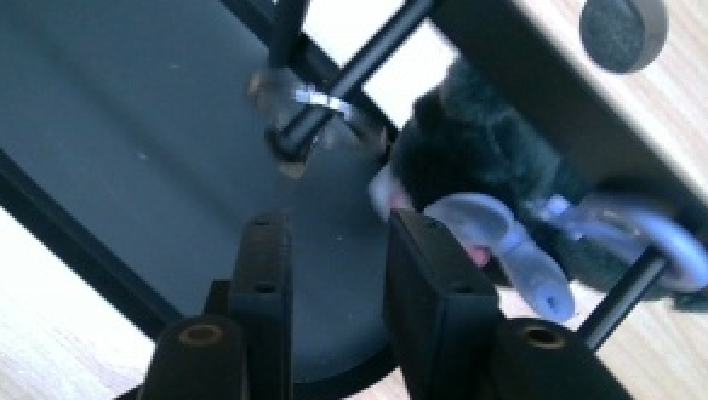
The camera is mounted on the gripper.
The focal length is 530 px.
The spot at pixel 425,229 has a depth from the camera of 3.9 in.
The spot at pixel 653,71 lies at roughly 12.1 in from the camera.
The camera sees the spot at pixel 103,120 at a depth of 10.1 in.
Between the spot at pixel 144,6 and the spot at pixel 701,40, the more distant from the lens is the spot at pixel 701,40.
